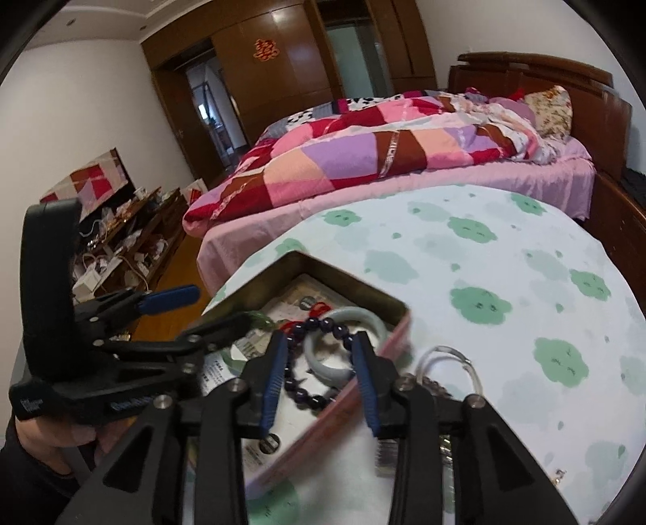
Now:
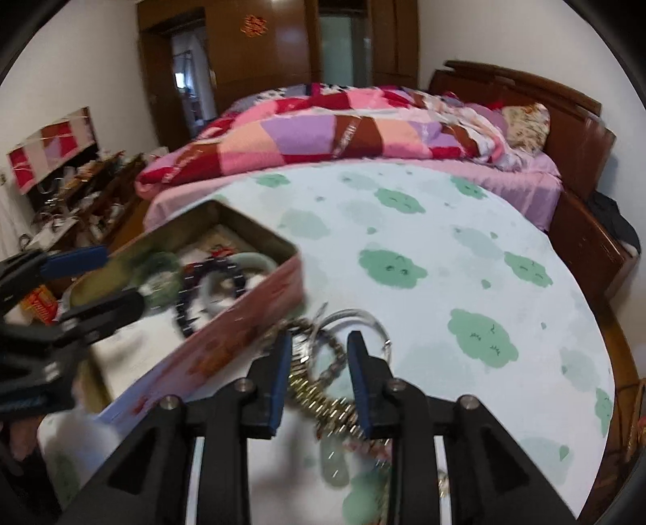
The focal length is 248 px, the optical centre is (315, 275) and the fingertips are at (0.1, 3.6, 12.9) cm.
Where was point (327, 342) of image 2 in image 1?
[437, 388]
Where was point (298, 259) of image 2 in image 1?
[408, 316]
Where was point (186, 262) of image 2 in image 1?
[275, 318]
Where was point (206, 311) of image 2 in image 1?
[312, 372]
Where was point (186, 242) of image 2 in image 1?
[270, 296]
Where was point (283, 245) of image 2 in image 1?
[381, 296]
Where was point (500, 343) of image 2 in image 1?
[575, 364]
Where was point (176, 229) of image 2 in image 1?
[258, 284]
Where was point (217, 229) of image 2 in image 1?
[301, 279]
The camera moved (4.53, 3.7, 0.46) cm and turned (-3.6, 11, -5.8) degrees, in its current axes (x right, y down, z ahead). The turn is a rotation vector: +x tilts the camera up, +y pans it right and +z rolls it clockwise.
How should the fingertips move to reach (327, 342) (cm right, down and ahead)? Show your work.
Same point in image 1: (437, 388)
Lens distortion: too large to triangulate
Depth by eye ≈ 18.0 cm
Right of the camera = (x − centre x) × depth / focal length = (327 − 315) × 18.0 / 248 = 0.9 cm
Down from the camera = (y − centre y) × depth / focal length = (342 − 275) × 18.0 / 248 = 4.9 cm
From the fingertips = (right, down, depth) − fingertips = (0.9, 4.9, 18.0) − (0.1, 3.6, 12.9) = (0.8, 1.3, 5.1) cm
If I closed now, would that point be between the fingertips? no
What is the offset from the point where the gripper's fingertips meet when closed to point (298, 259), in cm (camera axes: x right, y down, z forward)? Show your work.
Same point in image 1: (408, 316)
Lens distortion: too large to triangulate
Depth by eye ≈ 17.9 cm
Right of the camera = (x − centre x) × depth / focal length = (298 − 315) × 17.9 / 248 = -1.2 cm
Down from the camera = (y − centre y) × depth / focal length = (259 − 275) × 17.9 / 248 = -1.2 cm
From the fingertips = (right, down, depth) − fingertips = (-1.2, -1.2, 17.9) − (0.1, 3.6, 12.9) = (-1.3, -4.8, 5.0) cm
If I closed now, would that point be between the fingertips? no
